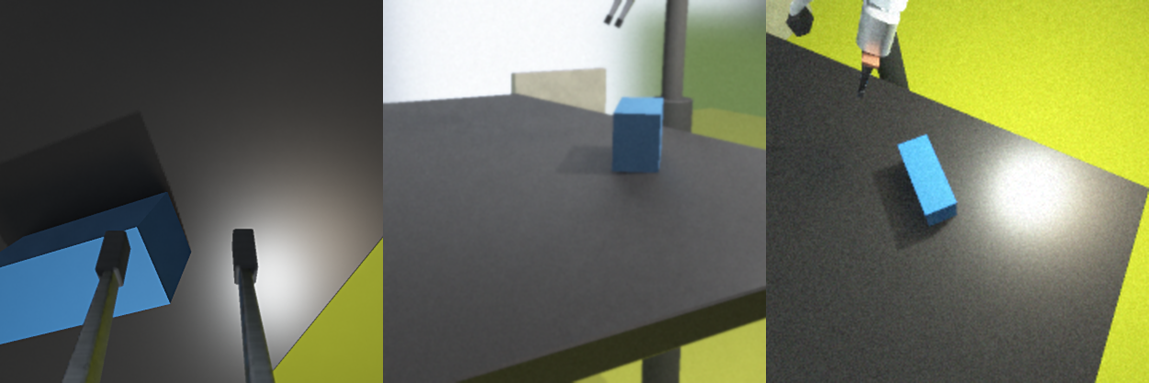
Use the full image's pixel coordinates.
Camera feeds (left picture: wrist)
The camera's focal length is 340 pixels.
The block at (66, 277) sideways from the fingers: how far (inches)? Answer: Left by 3.8 inches.
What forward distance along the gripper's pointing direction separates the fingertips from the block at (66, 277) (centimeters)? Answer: 6.8 centimeters.
